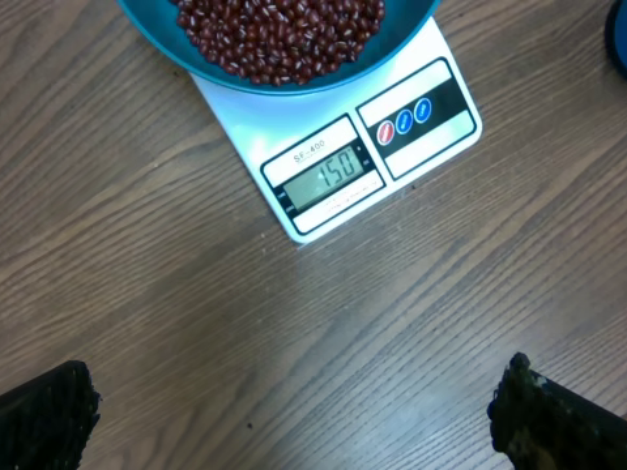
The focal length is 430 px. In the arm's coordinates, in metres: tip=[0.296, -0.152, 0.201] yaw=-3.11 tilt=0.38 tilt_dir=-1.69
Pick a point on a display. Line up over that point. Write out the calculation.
Display: pixel (337, 170)
Spot straight below the gripper: (284, 260)
Gap right in the image ≈ 0.035 m
Gap up in the image ≈ 0.063 m
Image right, in the arm's axes = (cos(yaw), sin(yaw)) = (cos(-3.11), sin(-3.11)) = (-1.000, -0.032)
Image up, in the arm's axes = (-sin(yaw), cos(yaw)) = (0.032, -1.000)
Move = gap right × image right + gap up × image up = 0.035 × (-1.000, -0.032) + 0.063 × (0.032, -1.000) = (-0.033, -0.064) m
Goal = tip + move = (0.296, -0.152) + (-0.033, -0.064) = (0.263, -0.216) m
Distance to move = √((-0.033)² + (-0.064)²) = 0.072 m
Lined up before moving (within 0.02 m)? 0.072 ≥ 0.02, so no
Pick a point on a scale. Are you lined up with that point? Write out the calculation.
Scale: pixel (337, 144)
Spot straight below the gripper: (284, 260)
Gap right in the image ≈ 0.035 m
Gap up in the image ≈ 0.080 m
Image right, in the arm's axes = (cos(yaw), sin(yaw)) = (cos(-3.11), sin(-3.11)) = (-1.000, -0.032)
Image up, in the arm's axes = (-sin(yaw), cos(yaw)) = (0.032, -1.000)
Move = gap right × image right + gap up × image up = 0.035 × (-1.000, -0.032) + 0.080 × (0.032, -1.000) = (-0.032, -0.081) m
Goal = tip + move = (0.296, -0.152) + (-0.032, -0.081) = (0.264, -0.233) m
Distance to move = √((-0.032)² + (-0.081)²) = 0.087 m
Lined up (within 0.02 m)? 0.087 ≥ 0.02, so no
